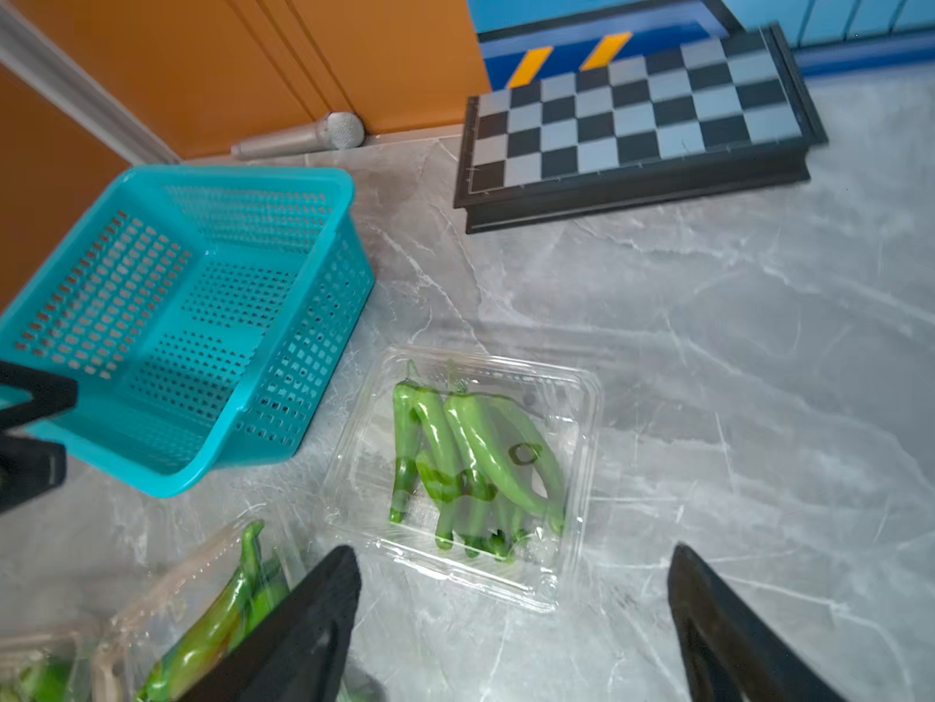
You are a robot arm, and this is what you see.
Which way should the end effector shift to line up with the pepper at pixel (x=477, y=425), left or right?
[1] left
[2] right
1

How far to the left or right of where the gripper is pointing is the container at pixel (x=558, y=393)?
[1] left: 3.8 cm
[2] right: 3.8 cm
2

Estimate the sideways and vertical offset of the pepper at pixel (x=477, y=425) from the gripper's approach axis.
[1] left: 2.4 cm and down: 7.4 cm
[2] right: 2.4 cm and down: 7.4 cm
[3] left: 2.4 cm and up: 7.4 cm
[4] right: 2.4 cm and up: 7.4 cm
1

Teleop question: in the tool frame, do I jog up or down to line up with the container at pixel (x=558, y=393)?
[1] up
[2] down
2

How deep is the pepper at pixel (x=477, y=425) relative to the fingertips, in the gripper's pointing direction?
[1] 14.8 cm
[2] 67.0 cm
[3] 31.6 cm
1

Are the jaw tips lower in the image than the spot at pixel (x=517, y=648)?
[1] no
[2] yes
1

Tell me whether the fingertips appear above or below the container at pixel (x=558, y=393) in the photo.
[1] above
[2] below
2

